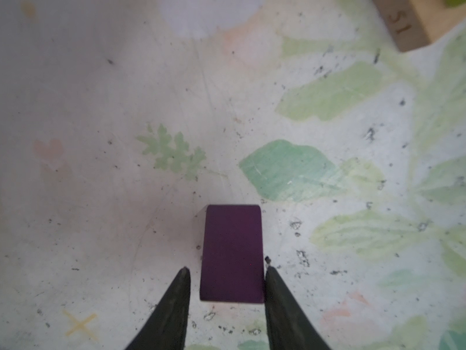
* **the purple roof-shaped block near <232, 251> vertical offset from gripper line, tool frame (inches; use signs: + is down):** -0.6
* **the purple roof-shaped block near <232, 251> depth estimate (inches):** 3.6
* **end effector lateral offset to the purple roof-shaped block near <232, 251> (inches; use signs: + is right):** 0.1
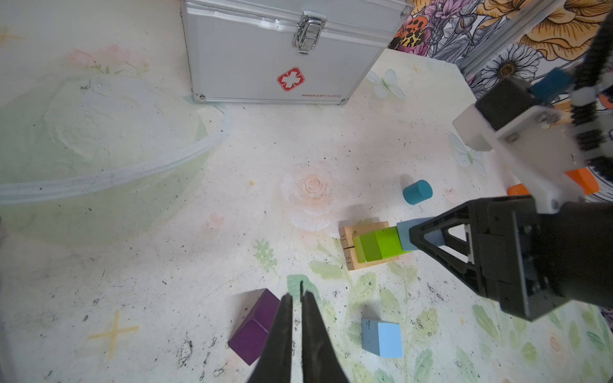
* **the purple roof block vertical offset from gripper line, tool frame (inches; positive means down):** 4.2
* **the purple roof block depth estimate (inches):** 7.7
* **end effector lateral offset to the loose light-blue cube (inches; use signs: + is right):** 3.5
